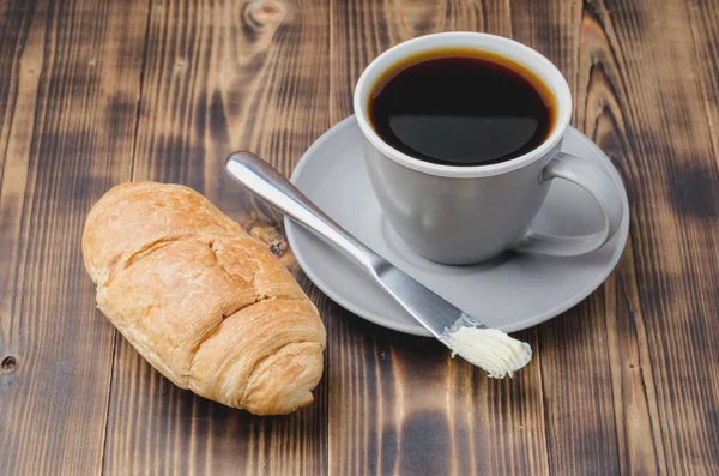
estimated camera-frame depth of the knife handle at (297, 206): 57.3 cm
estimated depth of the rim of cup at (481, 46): 56.3 cm
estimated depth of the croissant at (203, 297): 52.2 cm
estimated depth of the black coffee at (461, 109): 55.0 cm
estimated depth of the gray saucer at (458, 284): 56.2 cm
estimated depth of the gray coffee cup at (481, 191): 52.3 cm
